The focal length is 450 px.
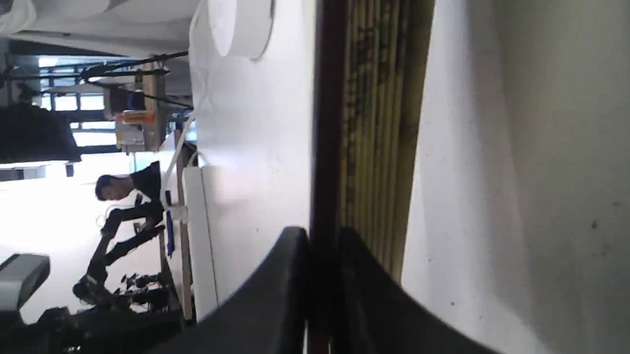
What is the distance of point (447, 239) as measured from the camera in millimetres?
180

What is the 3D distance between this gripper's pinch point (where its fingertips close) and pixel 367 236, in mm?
15

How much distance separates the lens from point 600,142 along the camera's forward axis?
0.379 feet

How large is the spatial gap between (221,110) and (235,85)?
0.366 feet

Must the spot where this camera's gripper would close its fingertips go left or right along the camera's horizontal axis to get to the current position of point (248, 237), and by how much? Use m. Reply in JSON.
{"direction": "left", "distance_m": 0.087}

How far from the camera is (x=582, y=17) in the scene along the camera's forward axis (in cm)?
11.7

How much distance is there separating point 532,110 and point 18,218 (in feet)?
14.650

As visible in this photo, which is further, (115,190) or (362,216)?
(115,190)

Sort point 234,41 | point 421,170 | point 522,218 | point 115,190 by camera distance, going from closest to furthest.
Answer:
point 522,218
point 421,170
point 234,41
point 115,190

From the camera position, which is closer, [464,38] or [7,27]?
[464,38]

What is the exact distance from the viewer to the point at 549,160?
5.17 inches

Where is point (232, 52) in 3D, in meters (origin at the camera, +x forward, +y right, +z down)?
(0.404, -0.080, -0.090)

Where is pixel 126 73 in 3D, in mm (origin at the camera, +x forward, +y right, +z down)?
(2773, -1201, -487)

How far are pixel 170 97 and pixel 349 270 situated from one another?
3.217m

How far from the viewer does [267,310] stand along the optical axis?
0.240 feet

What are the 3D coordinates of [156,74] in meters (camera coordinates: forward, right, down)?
(2.786, -1.021, -0.481)

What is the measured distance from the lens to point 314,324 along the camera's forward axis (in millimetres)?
110

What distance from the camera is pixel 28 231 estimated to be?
3665mm

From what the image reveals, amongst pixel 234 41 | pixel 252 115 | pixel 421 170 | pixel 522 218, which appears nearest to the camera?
pixel 522 218

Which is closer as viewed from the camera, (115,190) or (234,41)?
(234,41)

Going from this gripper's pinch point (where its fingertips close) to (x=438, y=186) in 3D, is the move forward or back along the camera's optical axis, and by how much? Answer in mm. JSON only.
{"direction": "forward", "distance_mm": 61}

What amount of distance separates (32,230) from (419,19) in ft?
14.240

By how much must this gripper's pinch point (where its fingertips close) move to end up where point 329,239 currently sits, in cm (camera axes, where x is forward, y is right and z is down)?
(-1.4, 0.2, -0.9)

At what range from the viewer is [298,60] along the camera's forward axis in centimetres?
32.8

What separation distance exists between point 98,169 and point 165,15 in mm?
2242

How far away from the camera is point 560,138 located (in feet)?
0.416

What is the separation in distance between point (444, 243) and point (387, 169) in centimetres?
7.7
